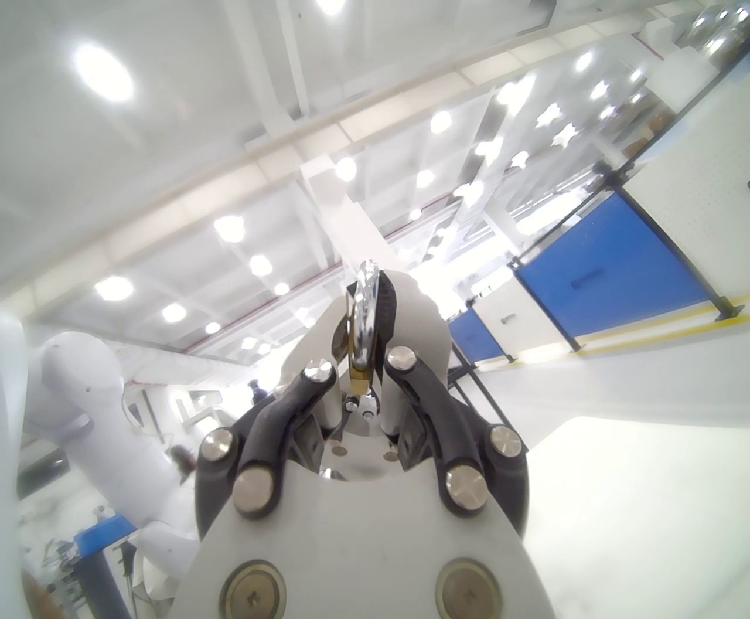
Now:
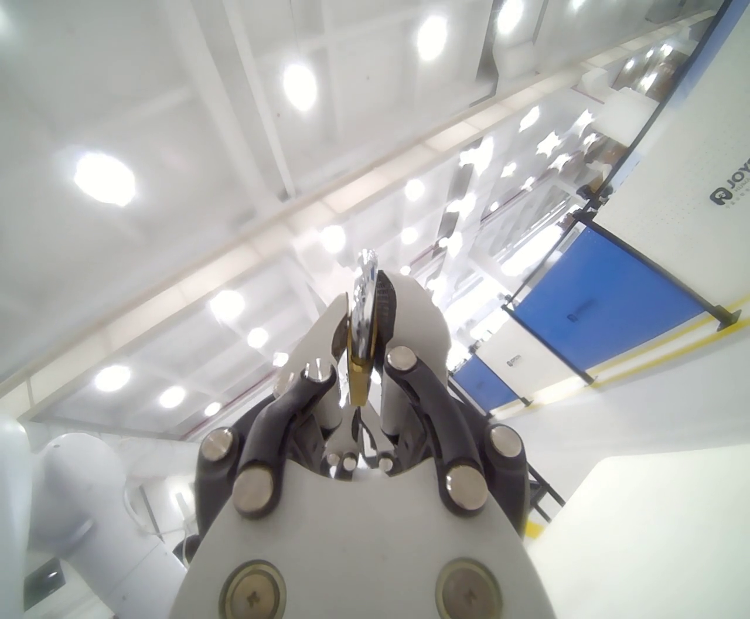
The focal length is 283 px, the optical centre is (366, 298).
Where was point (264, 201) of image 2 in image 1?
[274, 117]
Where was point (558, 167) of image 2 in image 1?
[600, 122]
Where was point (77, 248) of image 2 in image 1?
[77, 151]
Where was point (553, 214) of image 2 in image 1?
[582, 175]
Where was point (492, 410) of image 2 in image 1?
[477, 362]
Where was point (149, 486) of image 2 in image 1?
[150, 391]
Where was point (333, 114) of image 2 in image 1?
[360, 21]
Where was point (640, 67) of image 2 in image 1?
[710, 27]
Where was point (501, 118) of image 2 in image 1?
[550, 54]
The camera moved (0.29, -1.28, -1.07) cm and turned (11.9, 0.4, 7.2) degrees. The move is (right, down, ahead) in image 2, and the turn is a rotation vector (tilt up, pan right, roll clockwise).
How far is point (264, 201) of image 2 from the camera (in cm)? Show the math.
Same point in image 1: (274, 117)
Lens distortion: small
With the camera's turn undone = (274, 117) rotated by (-11.9, -0.4, -7.2) degrees = (264, 202)
Parallax in y = 202 − 201 = 1 px, too small to triangulate
Depth ≈ 310.8 cm
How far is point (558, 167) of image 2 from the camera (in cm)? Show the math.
Same point in image 1: (600, 122)
Lens distortion: too large to triangulate
Depth ≈ 551.9 cm
